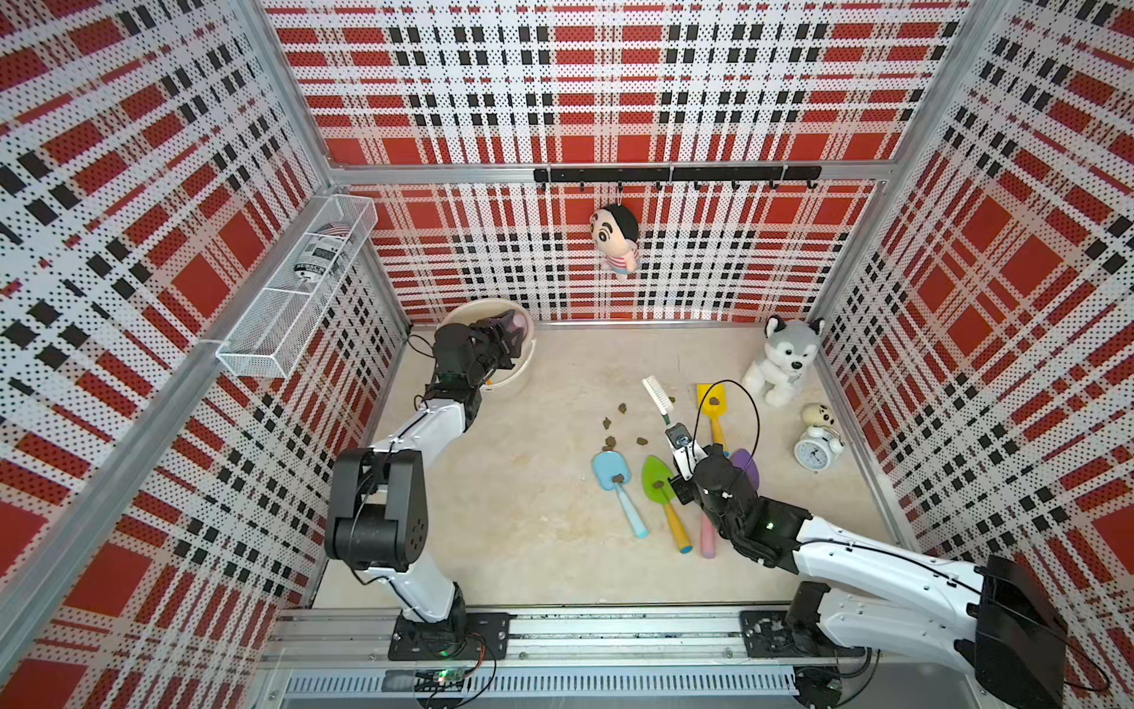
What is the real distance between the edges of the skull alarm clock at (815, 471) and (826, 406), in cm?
16.2
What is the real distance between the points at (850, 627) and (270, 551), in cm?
93.4
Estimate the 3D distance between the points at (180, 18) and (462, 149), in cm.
42.3
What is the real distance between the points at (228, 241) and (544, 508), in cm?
71.4
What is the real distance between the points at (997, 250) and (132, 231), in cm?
125.1
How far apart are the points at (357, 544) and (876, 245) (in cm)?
117.4
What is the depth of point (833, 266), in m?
1.13
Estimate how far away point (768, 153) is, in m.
0.90
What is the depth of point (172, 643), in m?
0.58
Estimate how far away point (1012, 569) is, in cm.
43.7
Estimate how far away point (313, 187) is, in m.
0.89
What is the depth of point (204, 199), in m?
0.64
